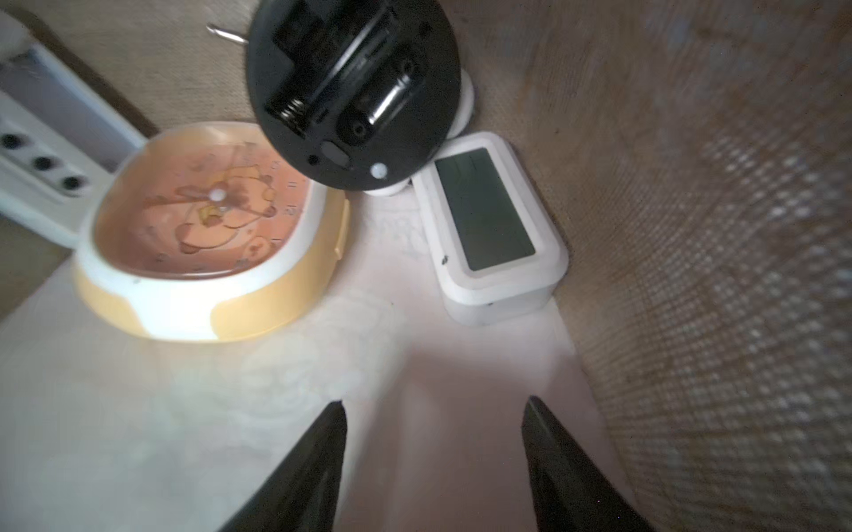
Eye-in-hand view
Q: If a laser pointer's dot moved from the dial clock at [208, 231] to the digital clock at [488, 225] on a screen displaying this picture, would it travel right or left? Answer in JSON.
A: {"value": "right"}
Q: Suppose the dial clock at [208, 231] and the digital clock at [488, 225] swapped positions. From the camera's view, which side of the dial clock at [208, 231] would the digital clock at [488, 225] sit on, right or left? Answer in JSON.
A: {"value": "left"}
